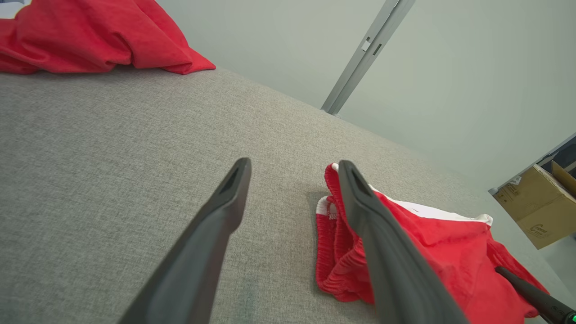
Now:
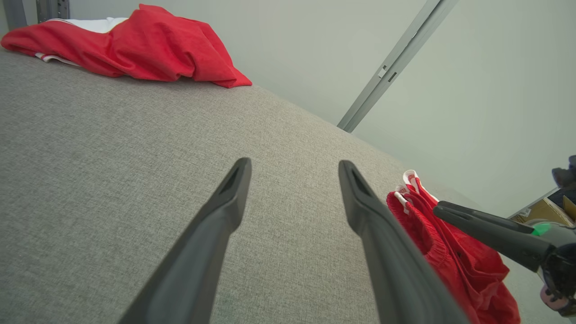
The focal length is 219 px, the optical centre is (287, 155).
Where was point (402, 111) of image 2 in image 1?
[389, 87]
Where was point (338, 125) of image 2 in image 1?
[322, 107]
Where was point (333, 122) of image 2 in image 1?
[316, 104]
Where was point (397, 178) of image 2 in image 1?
[388, 163]
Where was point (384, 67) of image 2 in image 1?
[368, 39]
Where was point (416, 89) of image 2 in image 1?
[403, 62]
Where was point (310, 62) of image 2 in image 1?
[286, 38]
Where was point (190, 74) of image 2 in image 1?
[126, 60]
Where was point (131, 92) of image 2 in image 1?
[48, 90]
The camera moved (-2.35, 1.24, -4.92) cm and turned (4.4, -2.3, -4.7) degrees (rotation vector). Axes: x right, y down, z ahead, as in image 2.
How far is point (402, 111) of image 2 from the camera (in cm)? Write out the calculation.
Same point in image 1: (389, 87)
Lens distortion: small
Corrected for the turn = (389, 87) rotated by (-4.4, 2.3, 4.7) degrees = (402, 113)
Disparity in y = 113 - 111 = 2 px, too small to triangulate
Depth by eye: about 74.7 cm
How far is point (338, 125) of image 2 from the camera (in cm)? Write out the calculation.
Same point in image 1: (322, 107)
Lens distortion: small
Corrected for the turn = (322, 107) rotated by (-4.4, 2.3, 4.7) degrees = (334, 127)
Disparity in x = 334 - 338 = -4 px, too small to triangulate
Depth by eye: about 79.8 cm
